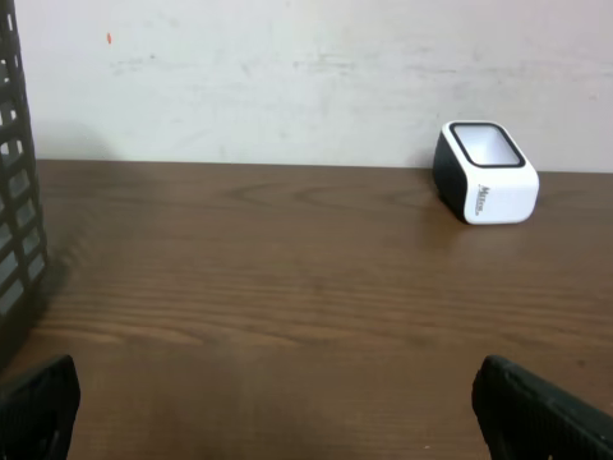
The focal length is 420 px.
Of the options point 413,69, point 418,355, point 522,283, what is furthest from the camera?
point 413,69

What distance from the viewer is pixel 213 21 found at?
513 millimetres

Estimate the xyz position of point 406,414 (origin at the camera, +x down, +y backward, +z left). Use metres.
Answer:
(0.122, -0.280, -0.066)

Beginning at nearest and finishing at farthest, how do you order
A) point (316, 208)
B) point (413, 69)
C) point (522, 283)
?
point (522, 283) → point (316, 208) → point (413, 69)

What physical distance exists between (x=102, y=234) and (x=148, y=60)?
0.251 meters

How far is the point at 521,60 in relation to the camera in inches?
22.24

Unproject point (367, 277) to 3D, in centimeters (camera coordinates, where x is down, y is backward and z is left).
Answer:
(4.5, -40.1, -5.7)

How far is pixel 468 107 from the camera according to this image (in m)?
0.592

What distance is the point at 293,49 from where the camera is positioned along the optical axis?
0.534 m

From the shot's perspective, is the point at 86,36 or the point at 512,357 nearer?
the point at 512,357

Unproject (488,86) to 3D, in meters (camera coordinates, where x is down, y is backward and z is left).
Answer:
(-0.195, -0.578, -0.245)

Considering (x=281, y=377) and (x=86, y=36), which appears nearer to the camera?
(x=281, y=377)

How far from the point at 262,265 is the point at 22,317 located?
0.684 feet

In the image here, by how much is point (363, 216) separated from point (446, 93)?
0.225 meters

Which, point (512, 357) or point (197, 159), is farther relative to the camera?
point (197, 159)

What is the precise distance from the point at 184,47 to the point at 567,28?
49.1 cm

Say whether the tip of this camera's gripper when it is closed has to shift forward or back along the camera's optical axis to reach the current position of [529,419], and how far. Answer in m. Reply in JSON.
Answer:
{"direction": "back", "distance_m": 0.017}

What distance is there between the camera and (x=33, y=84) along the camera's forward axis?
538mm

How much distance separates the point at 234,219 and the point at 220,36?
0.241 m

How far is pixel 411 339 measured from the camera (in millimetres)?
338

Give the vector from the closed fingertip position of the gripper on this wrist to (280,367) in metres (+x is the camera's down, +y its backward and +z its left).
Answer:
(0.067, -0.208, 0.012)

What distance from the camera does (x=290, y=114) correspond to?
57.7 centimetres

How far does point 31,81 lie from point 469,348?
61.8 centimetres

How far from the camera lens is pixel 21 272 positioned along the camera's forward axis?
0.280 meters

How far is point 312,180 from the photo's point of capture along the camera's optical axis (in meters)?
0.573

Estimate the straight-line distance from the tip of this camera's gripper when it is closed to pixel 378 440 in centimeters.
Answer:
20.2

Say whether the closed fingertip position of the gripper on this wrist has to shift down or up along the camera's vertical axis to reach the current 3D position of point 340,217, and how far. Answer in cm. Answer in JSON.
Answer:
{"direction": "up", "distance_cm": 4.8}
